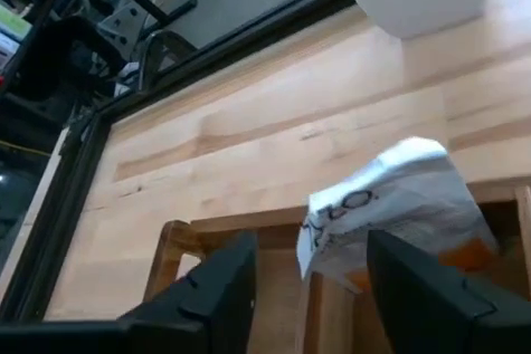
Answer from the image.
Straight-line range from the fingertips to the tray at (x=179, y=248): 10.5 centimeters.
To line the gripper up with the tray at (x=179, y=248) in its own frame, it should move 6.4 centimeters to the left and 4.4 centimeters down.
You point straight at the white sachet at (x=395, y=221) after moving 2.3 centimeters to the right and 0.7 centimeters up.
